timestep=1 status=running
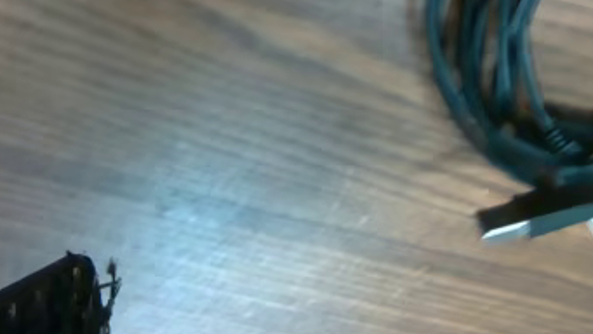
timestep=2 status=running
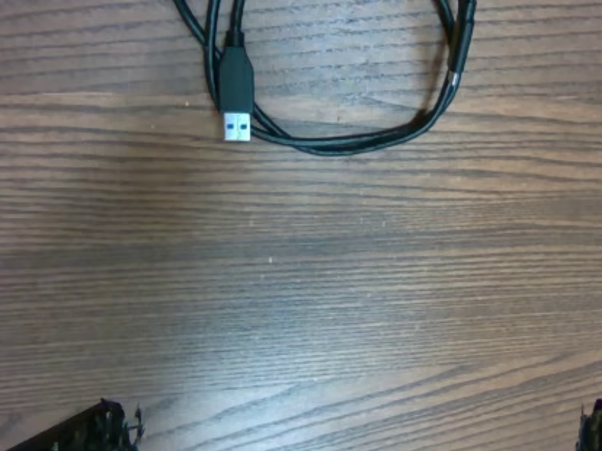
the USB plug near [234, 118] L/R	left
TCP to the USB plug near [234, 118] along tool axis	15cm
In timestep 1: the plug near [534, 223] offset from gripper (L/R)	right by 5cm
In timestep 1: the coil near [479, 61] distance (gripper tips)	12cm
